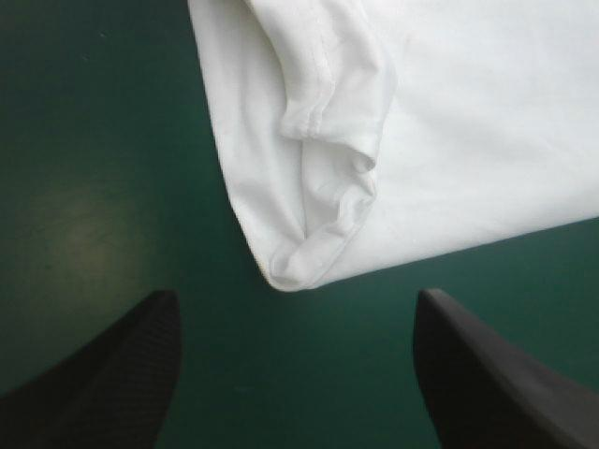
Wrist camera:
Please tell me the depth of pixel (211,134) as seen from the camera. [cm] 21.8 centimeters
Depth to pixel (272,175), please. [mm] 213 millimeters
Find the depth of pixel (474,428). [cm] 8.5 centimeters
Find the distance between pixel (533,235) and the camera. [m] 0.232 meters
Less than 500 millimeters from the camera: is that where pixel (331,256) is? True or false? true
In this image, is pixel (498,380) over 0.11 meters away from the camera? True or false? false
